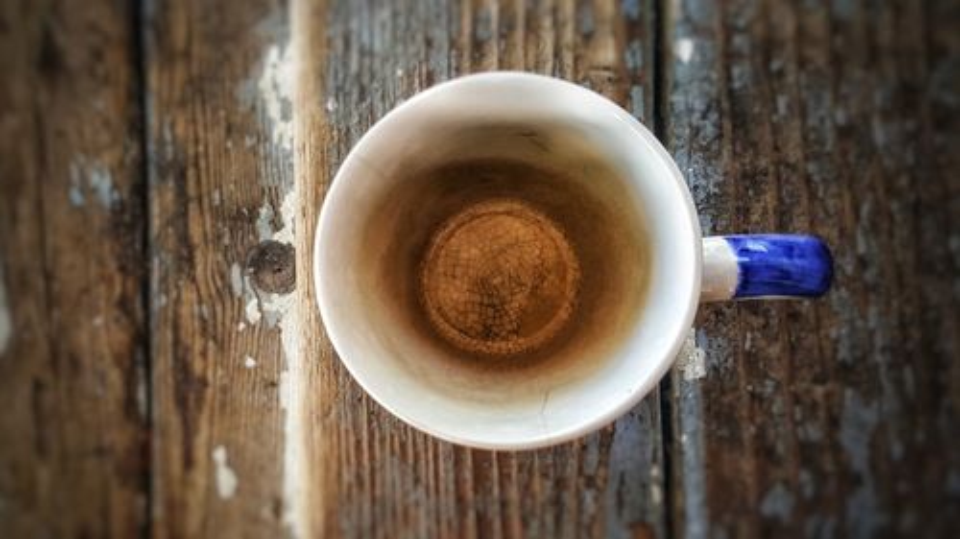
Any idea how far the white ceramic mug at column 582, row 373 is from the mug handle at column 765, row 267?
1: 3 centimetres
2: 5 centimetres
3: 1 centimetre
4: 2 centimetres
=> 2
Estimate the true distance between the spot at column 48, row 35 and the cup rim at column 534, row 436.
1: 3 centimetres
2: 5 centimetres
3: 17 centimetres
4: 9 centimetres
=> 3
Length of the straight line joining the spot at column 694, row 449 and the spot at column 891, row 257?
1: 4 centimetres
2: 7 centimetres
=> 2
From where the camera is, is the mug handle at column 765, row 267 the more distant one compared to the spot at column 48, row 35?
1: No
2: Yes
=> 1
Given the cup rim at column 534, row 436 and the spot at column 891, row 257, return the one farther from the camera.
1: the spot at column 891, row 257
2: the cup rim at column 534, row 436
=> 1
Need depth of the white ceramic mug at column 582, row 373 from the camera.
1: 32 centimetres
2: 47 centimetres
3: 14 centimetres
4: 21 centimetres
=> 1
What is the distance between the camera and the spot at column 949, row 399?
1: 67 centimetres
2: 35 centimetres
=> 2
